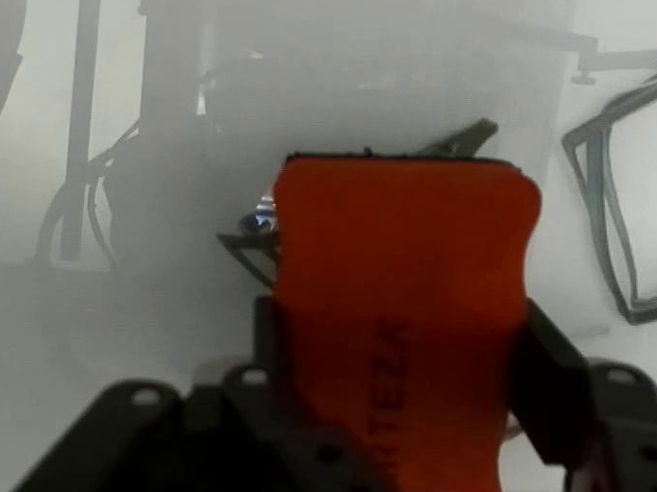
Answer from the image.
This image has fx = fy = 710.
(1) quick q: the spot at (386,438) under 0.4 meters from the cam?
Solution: yep
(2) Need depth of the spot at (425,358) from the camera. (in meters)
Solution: 0.153 meters
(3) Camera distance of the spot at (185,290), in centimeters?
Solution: 18.9 centimeters
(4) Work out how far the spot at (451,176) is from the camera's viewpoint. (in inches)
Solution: 5.8 inches
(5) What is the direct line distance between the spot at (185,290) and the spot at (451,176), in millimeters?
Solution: 81 millimeters
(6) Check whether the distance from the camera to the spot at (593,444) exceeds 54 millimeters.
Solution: yep
